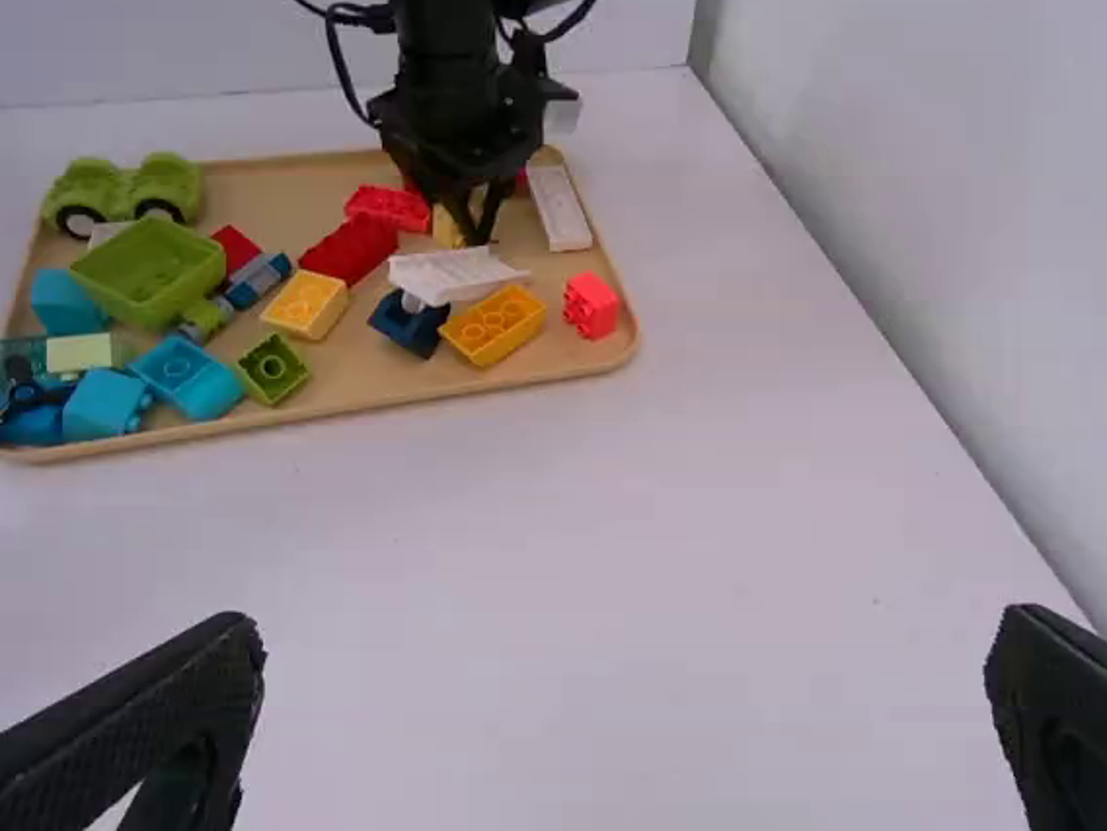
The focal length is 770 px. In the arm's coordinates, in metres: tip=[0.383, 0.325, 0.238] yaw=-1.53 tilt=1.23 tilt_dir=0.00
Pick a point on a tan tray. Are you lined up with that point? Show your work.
Tan tray: at (342, 365)
Where the gripper would land if lowered straight down: below the picture
Offset right in the picture ~ -0.150 m
Offset up in the picture ~ 0.294 m
Picture right, in the arm's axes = (cos(yaw), sin(yaw)) = (cos(-1.53), sin(-1.53)) = (0.041, -0.999)
Picture up, in the arm's axes = (-sin(yaw), cos(yaw)) = (0.999, 0.041)
Move = offset right * picture right + offset up * picture up = -0.150 * (0.041, -0.999) + 0.294 * (0.999, 0.041) = (0.288, 0.162) m
Target = tip + move = (0.383, 0.325) + (0.288, 0.162) = (0.671, 0.487) m
Length of the move = sqrt(0.288**2 + 0.162**2) = 0.330 m
Lined up (within 0.02 m)? 0.330 >= 0.02, so no
